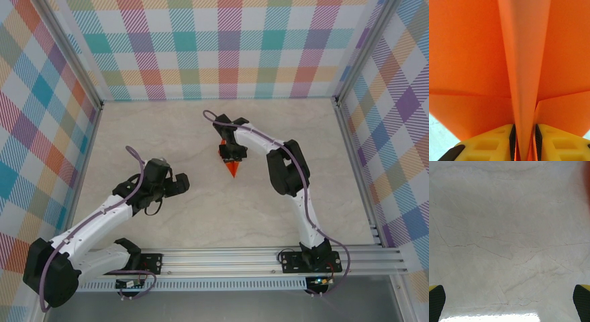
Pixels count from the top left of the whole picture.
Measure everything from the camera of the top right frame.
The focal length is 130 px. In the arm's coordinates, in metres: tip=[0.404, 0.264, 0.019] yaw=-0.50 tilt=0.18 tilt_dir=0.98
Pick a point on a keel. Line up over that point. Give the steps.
Keel: pixel (524, 100)
Going straight down, the gripper lands at: (525, 130)
Offset right in the picture ≈ 0.000 m
Offset up in the picture ≈ 0.027 m
Picture right, in the arm's axes = (cos(yaw), sin(yaw)) = (cos(-0.50), sin(-0.50)) = (0.878, -0.479)
Picture up, in the arm's axes = (-sin(yaw), cos(yaw)) = (0.479, 0.878)
Move = offset right × picture right + offset up × picture up = 0.000 × (0.878, -0.479) + 0.027 × (0.479, 0.878) = (0.013, 0.024) m
New position = tip + move = (0.404, 0.264) + (0.013, 0.024) = (0.417, 0.288) m
Distance to move = √(0.013² + 0.024²) = 0.027 m
Lined up before the move (within 0.02 m)? 0.027 ≥ 0.02, so no
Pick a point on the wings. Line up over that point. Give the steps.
Wings: pixel (578, 50)
Going straight down, the gripper lands at: (525, 130)
Offset right in the picture ≈ 0.032 m
Offset up in the picture ≈ 0.055 m
Picture right, in the arm's axes = (cos(yaw), sin(yaw)) = (cos(-0.50), sin(-0.50)) = (0.878, -0.479)
Picture up, in the arm's axes = (-sin(yaw), cos(yaw)) = (0.479, 0.878)
Move = offset right × picture right + offset up × picture up = 0.032 × (0.878, -0.479) + 0.055 × (0.479, 0.878) = (0.054, 0.033) m
New position = tip + move = (0.404, 0.264) + (0.054, 0.033) = (0.458, 0.297) m
Distance to move = √(0.054² + 0.033²) = 0.063 m
Lined up before the move (within 0.02 m)? 0.063 ≥ 0.02, so no
